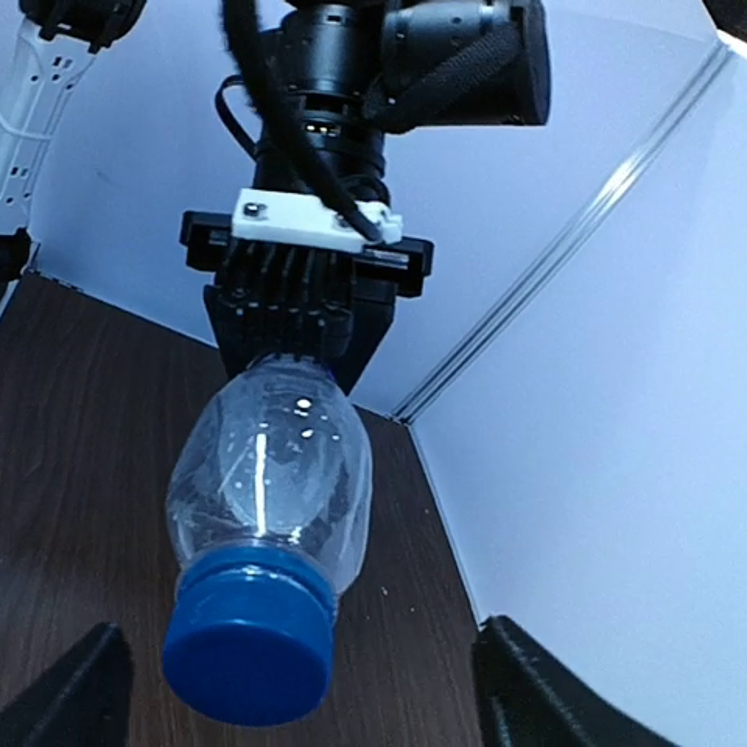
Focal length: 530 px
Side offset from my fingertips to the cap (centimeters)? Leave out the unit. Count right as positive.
-1.0
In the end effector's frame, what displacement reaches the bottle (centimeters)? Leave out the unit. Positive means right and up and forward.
(-0.7, 1.8, 2.6)
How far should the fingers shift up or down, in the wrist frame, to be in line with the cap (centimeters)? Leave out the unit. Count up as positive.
1.3
